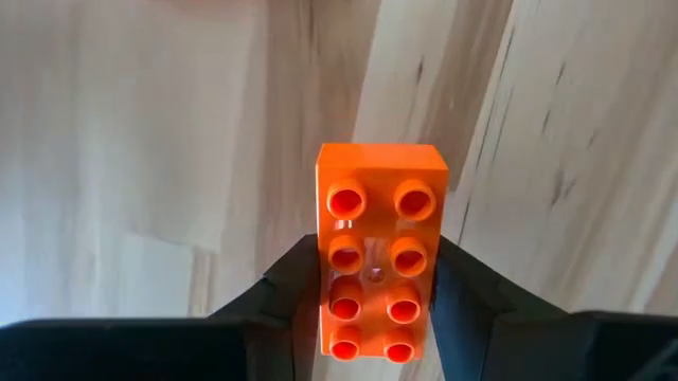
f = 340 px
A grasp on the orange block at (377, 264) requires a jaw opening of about 3.0 centimeters.
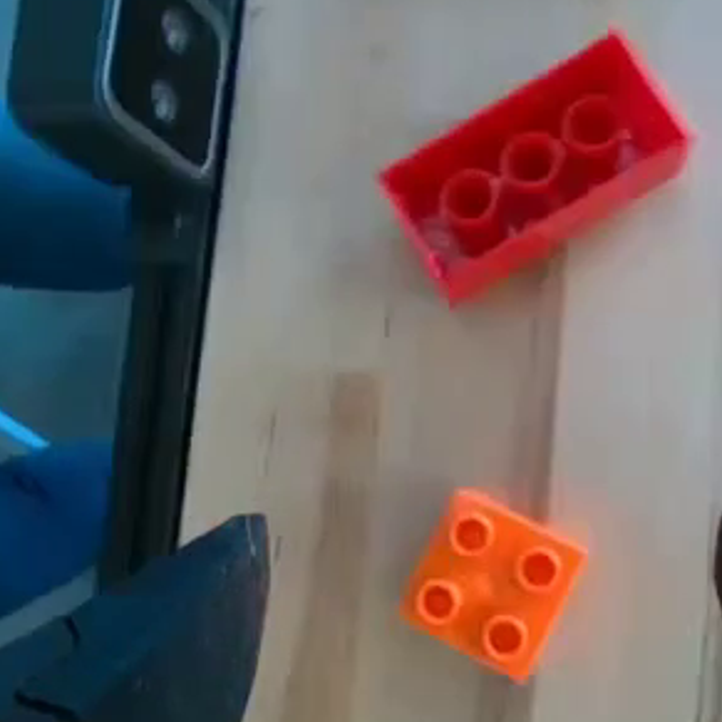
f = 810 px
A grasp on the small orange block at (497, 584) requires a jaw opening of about 3.2 centimeters.
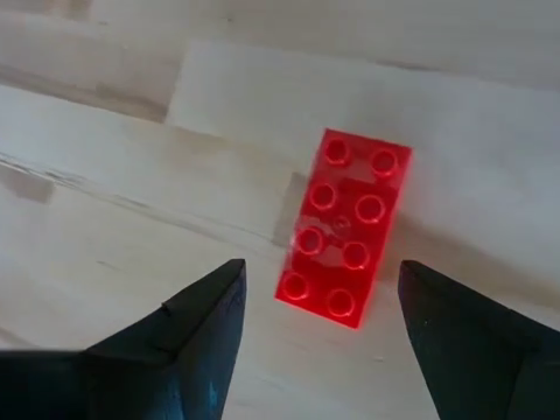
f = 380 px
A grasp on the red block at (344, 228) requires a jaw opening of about 3.1 centimeters.
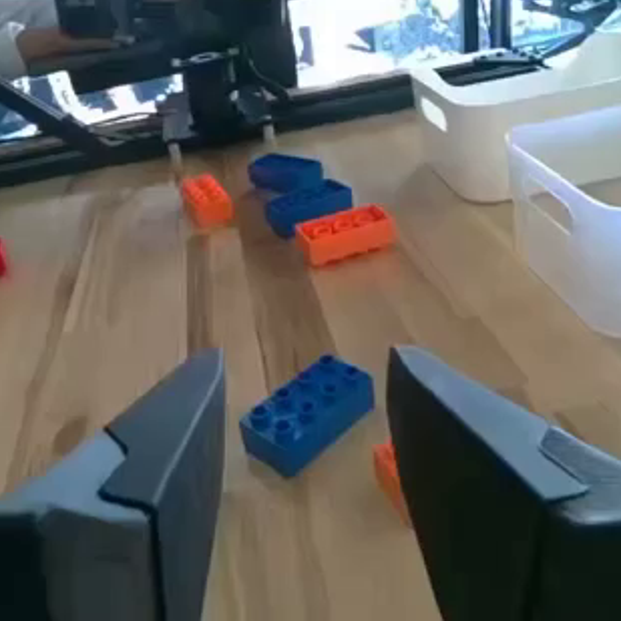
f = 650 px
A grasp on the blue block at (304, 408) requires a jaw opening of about 3.7 centimeters.
